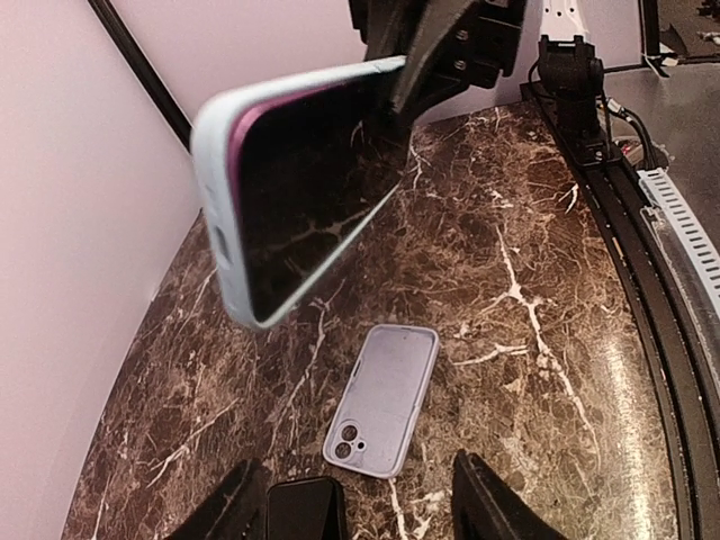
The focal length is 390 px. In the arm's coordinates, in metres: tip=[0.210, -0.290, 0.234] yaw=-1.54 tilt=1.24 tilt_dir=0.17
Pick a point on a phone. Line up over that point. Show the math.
Phone: pixel (309, 191)
Where the gripper would land: (469, 535)
Error right in the picture ≈ 0.001 m
Error up in the picture ≈ 0.075 m
Picture right, in the arm's axes = (cos(yaw), sin(yaw)) = (cos(-1.54), sin(-1.54)) = (0.031, -1.000)
Picture up, in the arm's axes = (-sin(yaw), cos(yaw)) = (1.000, 0.031)
Move = error right × picture right + error up × picture up = 0.001 × (0.031, -1.000) + 0.075 × (1.000, 0.031) = (0.075, 0.001) m
New position = tip + move = (0.210, -0.290) + (0.075, 0.001) = (0.285, -0.289) m
Length of the move = √(0.075² + 0.001²) = 0.075 m
Already lined up (within 0.02 m)? 0.075 ≥ 0.02, so no
